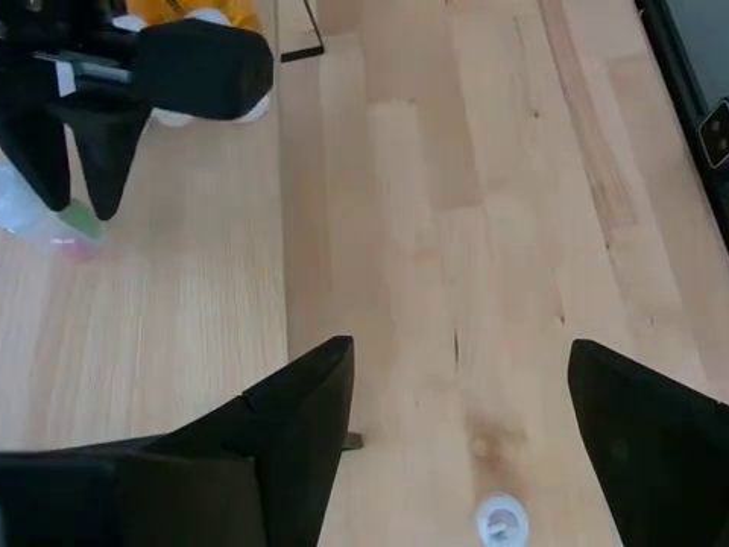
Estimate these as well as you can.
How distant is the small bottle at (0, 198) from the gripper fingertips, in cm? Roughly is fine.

26 cm

